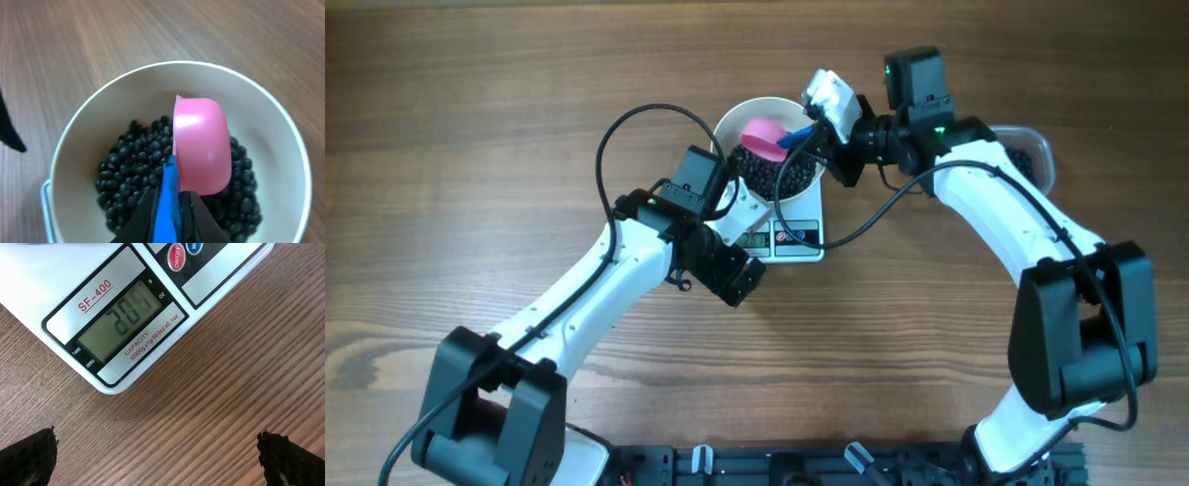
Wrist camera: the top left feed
Input: Q: distance between the scoop at column 201, row 145 and the beans at column 128, row 176, in centimetres? Answer in JSON.
Output: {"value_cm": 8.1}
Input: Identify whichever of the scoop at column 201, row 145 and the beans at column 128, row 176 lies farther from the camera. Answer in JSON.
Output: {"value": "beans"}
Input: Give me the depth of the point at column 212, row 206. [centimetres] Answer in JSON.
Output: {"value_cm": 16.9}
Input: What's the distance between the point at column 212, row 206 and the point at column 32, row 49, in centimetres? Answer in JSON.
Output: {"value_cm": 39.7}
Input: Next: the point at column 121, row 78 or the point at column 176, row 34, which is closer to the camera? Answer in JSON.
Output: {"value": "point at column 121, row 78"}
Input: What's the camera depth reading for the point at column 32, row 49, in centimetres? Answer in JSON.
Output: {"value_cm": 39.1}
Input: Give me the range from the camera to the point at column 136, row 121. [centimetres] Answer in JSON.
Output: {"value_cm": 21.3}
